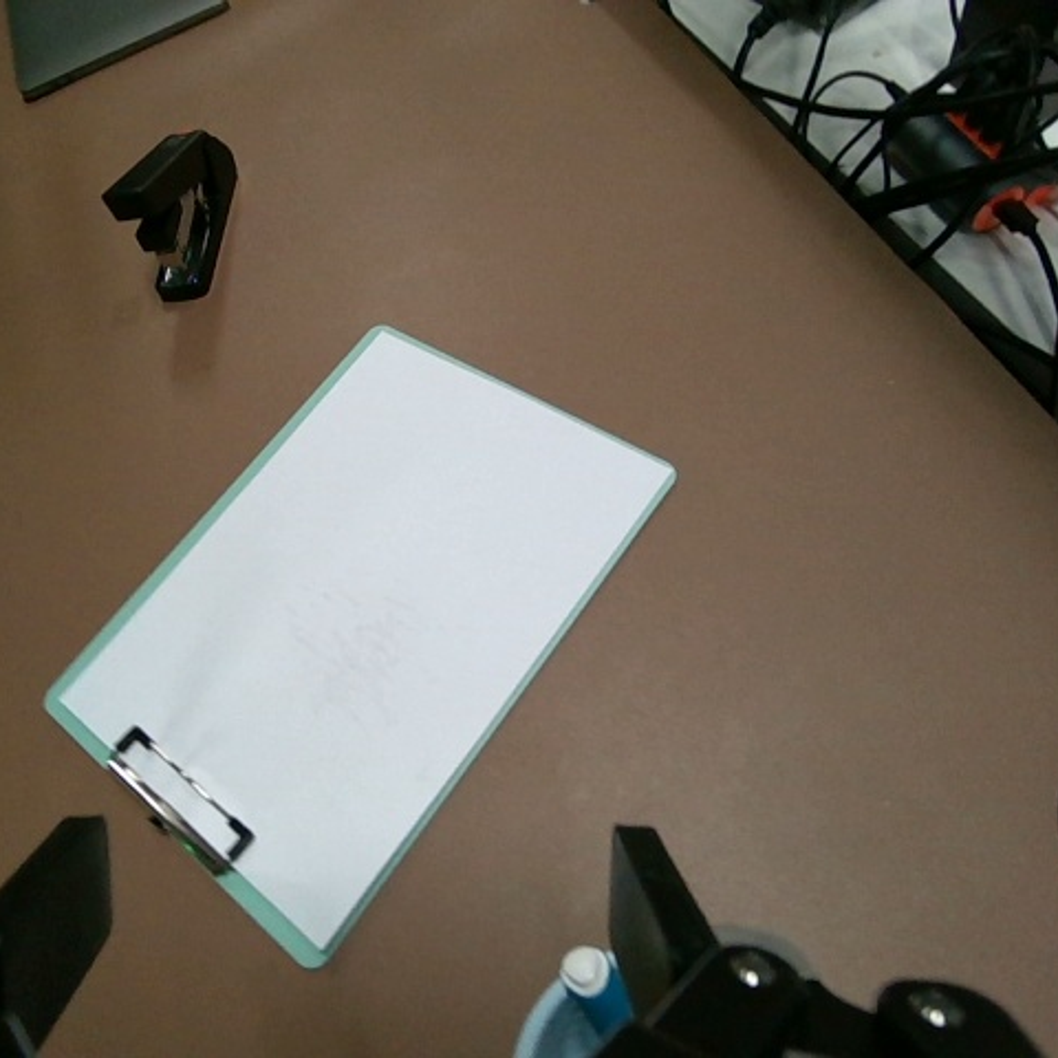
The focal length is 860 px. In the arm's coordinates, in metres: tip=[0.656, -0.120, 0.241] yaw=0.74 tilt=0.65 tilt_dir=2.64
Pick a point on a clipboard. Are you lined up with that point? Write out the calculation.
Clipboard: pixel (309, 673)
Going straight down, the gripper lands at: (529, 920)
Error right in the image ≈ -0.107 m
Error up in the image ≈ 0.123 m
Image right, in the arm's axes = (cos(yaw), sin(yaw)) = (cos(0.74), sin(0.74)) = (0.738, 0.674)
Image up, in the arm's axes = (-sin(yaw), cos(yaw)) = (-0.674, 0.738)
Move = error right × image right + error up × image up = -0.107 × (0.738, 0.674) + 0.123 × (-0.674, 0.738) = (-0.162, 0.019) m
New position = tip + move = (0.656, -0.120) + (-0.162, 0.019) = (0.494, -0.101) m
Length of the move = √((-0.162)² + 0.019²) = 0.163 m
Lined up (within 0.02 m)? 0.163 ≥ 0.02, so no
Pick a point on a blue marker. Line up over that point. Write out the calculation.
Blue marker: pixel (591, 979)
Going straight down, the gripper lands at: (529, 920)
Error right in the image ≈ 0.032 m
Error up in the image ≈ -0.024 m
Image right, in the arm's axes = (cos(yaw), sin(yaw)) = (cos(0.74), sin(0.74)) = (0.738, 0.674)
Image up, in the arm's axes = (-sin(yaw), cos(yaw)) = (-0.674, 0.738)
Move = error right × image right + error up × image up = 0.032 × (0.738, 0.674) + (-0.024) × (-0.674, 0.738) = (0.040, 0.004) m
New position = tip + move = (0.656, -0.120) + (0.040, 0.004) = (0.696, -0.116) m
Length of the move = √(0.040² + 0.004²) = 0.040 m
Lined up before moving (within 0.02 m)? 0.040 ≥ 0.02, so no
